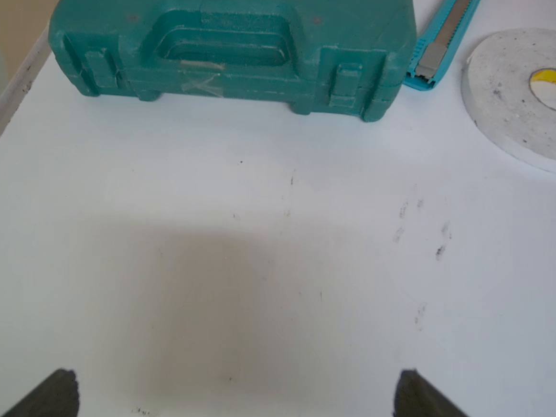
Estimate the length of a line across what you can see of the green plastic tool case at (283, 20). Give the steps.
Real span ≈ 23.5 cm
Edges: (51, 20), (413, 20)
Apparent span = 413 − 51 = 362 px
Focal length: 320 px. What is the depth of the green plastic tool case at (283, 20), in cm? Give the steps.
Distance = focal length × real span / apparent span = 320 × 23.5 / 362 = 20.8 cm
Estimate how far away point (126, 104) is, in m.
0.257
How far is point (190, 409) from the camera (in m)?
0.164
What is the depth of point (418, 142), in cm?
22.6
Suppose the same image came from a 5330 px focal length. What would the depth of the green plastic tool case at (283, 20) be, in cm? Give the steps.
Distance = focal length × real span / apparent span = 5330 × 23.5 / 362 = 346.0 cm
